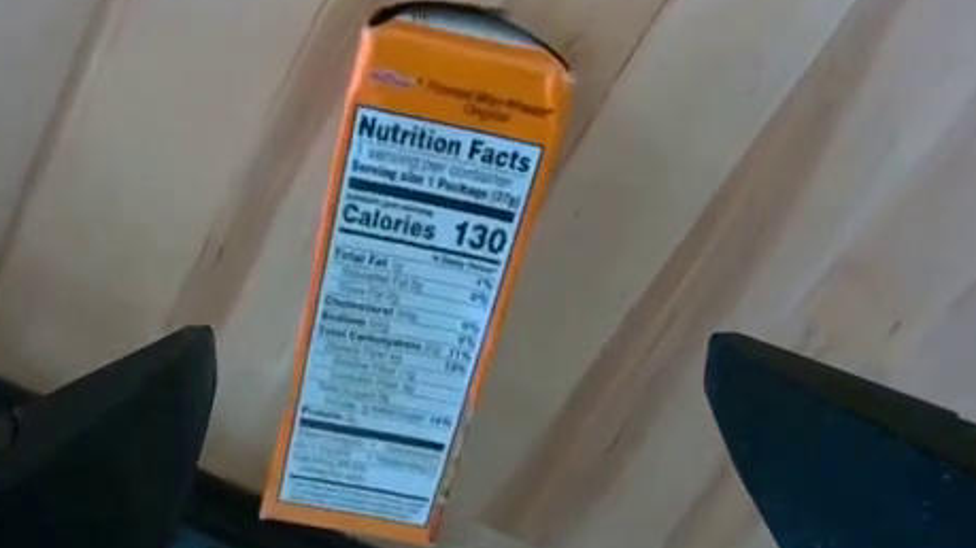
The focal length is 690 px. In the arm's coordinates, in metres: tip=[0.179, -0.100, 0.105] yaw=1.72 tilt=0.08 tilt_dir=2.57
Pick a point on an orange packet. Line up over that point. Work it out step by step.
Orange packet: at (428, 328)
Where the gripper would land: (443, 284)
Error right in the picture: about -0.003 m
Error up in the picture: about -0.010 m
Picture right, in the arm's axes = (cos(yaw), sin(yaw)) = (cos(1.72), sin(1.72)) = (-0.149, 0.989)
Picture up, in the arm's axes = (-sin(yaw), cos(yaw)) = (-0.989, -0.149)
Move = error right * picture right + error up * picture up = -0.003 * (-0.149, 0.989) + (-0.010) * (-0.989, -0.149) = (0.010, -0.001) m
Target = tip + move = (0.179, -0.100) + (0.010, -0.001) = (0.189, -0.101) m
Distance to move = sqrt(0.010^2 + (-0.001)^2) = 0.010 m
Already lined up (within 0.02 m)? 0.010 < 0.02, so yes
